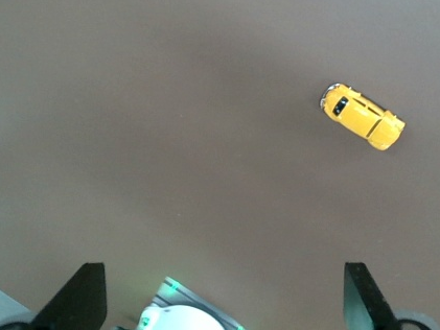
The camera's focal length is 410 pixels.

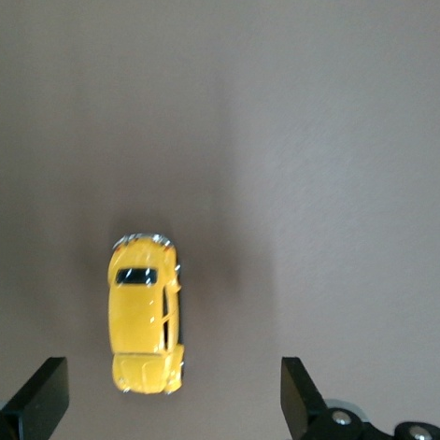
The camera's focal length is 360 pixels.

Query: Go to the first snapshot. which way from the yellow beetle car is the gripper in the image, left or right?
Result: left
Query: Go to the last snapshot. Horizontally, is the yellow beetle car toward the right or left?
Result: left
